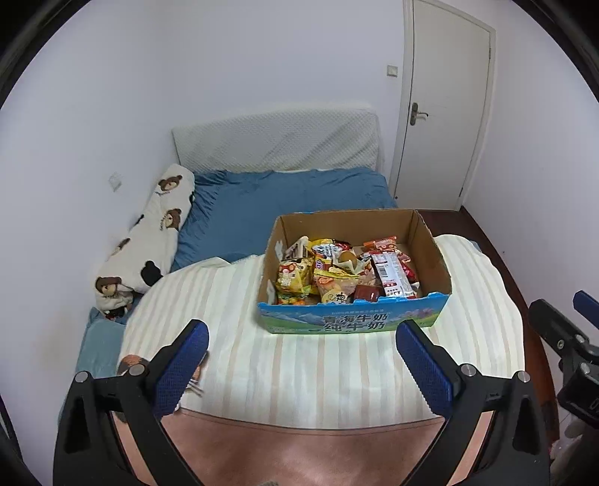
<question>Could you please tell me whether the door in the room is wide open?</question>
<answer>No, it is closed.</answer>
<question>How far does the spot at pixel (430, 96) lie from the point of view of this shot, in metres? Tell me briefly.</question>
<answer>1.20 m.</answer>
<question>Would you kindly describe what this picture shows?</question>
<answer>A cardboard box filled with packaged snacks sits on a striped quilt on a bed in a white-walled room, with dark gripper arms with blue pads in the foreground.</answer>
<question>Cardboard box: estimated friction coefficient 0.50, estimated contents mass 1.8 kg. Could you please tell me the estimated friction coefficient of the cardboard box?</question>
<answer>0.50</answer>
